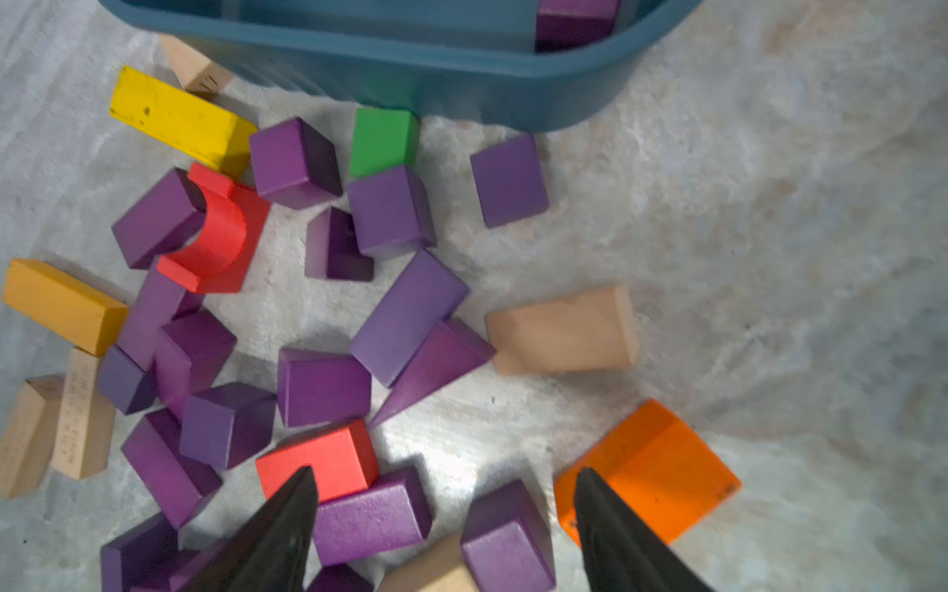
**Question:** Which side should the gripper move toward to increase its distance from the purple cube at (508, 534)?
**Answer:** left

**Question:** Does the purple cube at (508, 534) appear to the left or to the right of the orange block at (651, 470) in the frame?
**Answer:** left

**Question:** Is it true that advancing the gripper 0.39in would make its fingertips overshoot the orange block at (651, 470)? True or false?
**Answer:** false

